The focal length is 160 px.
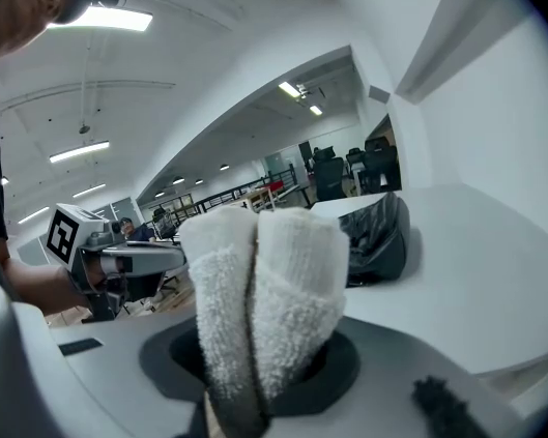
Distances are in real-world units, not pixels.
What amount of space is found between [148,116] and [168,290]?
411.1 cm

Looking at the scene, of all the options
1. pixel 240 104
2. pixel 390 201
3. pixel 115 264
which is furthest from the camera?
pixel 240 104

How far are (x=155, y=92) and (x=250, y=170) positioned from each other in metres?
3.278

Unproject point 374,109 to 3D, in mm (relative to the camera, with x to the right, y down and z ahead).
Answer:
(1907, -2016, 2364)

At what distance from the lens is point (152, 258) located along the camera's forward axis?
15.2 cm

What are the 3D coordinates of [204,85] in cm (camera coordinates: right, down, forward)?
(-106.1, -220.9, 195.5)

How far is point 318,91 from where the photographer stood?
348.8 cm

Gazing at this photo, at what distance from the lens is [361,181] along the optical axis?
3072 millimetres

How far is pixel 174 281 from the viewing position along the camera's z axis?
2100 mm

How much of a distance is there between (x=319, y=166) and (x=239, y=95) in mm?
1492

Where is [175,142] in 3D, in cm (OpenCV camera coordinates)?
(-205.2, -166.9, 275.9)

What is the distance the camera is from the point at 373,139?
6.167 feet

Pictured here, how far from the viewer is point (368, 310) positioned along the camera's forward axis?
26.3 centimetres

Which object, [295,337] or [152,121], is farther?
[152,121]

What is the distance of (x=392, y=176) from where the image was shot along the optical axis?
6.487 feet

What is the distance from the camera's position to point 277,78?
5.060ft

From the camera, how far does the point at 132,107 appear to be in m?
2.186

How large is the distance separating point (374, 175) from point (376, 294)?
237.9 centimetres

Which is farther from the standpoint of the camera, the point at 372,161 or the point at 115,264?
the point at 372,161

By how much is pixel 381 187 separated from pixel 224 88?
2.711 m

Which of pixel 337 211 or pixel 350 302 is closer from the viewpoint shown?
pixel 350 302

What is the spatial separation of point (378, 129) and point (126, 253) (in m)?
4.077

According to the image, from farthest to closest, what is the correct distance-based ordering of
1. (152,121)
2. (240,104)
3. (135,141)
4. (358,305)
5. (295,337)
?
1. (135,141)
2. (152,121)
3. (240,104)
4. (358,305)
5. (295,337)
